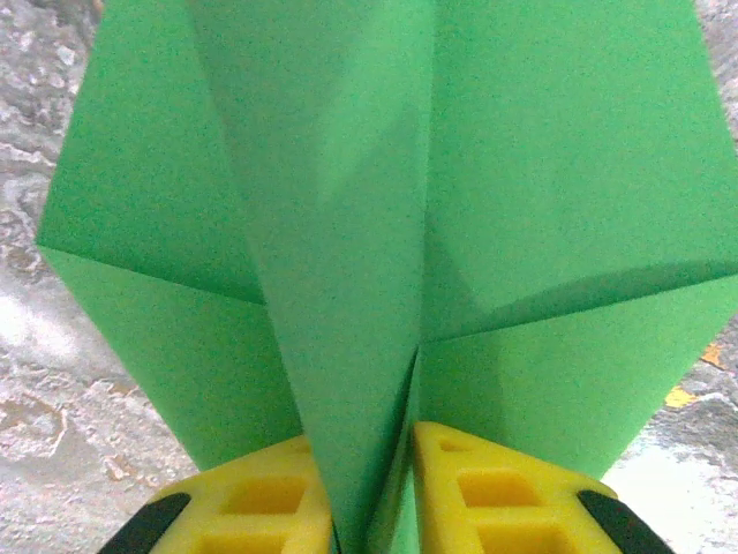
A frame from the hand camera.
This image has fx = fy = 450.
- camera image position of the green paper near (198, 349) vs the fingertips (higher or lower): higher
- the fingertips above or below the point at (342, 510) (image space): above
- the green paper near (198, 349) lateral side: left
